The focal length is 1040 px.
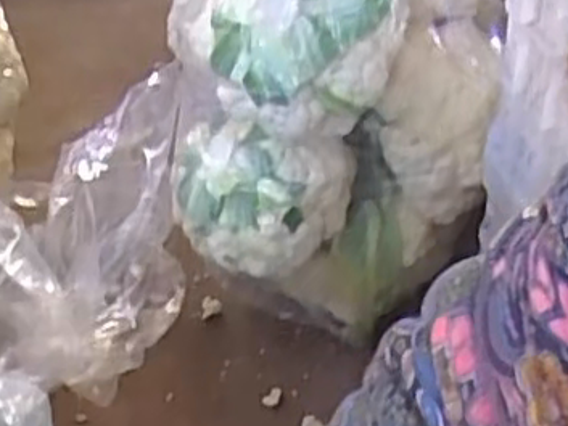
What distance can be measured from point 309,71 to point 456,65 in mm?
161

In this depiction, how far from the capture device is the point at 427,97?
103.7cm

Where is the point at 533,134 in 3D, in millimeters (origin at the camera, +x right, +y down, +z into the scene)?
(220, -69, 906)

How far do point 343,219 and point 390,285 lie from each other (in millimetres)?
89

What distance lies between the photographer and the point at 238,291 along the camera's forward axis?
122.7cm

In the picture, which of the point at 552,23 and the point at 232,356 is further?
the point at 232,356

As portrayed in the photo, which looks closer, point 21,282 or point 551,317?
point 551,317

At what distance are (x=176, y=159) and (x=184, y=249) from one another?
143 millimetres

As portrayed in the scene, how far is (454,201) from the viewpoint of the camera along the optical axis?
42.06 inches

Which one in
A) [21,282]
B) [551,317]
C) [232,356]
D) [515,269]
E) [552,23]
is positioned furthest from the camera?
[232,356]

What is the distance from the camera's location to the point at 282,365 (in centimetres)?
115.7

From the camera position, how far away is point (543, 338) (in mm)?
283

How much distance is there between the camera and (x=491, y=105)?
1.038 m

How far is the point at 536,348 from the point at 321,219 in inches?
30.46

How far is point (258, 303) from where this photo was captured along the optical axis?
123.2cm

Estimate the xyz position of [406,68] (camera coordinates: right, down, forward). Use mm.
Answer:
(122, -143, 1029)

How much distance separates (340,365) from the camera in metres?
1.142

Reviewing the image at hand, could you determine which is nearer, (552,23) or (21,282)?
(552,23)

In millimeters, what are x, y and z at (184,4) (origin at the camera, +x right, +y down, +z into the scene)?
(-100, -213, 1075)

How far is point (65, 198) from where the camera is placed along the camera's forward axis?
109.1 cm

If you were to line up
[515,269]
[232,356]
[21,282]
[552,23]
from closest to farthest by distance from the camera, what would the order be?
[515,269] → [552,23] → [21,282] → [232,356]

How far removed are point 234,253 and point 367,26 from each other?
0.862 feet

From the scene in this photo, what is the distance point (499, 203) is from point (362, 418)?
2.171 feet
